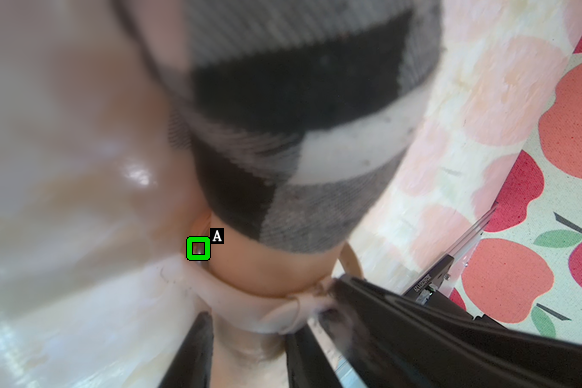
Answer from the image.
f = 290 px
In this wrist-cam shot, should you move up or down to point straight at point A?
up
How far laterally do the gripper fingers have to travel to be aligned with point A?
left 0.019 metres
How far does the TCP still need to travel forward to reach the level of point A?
0.016 metres
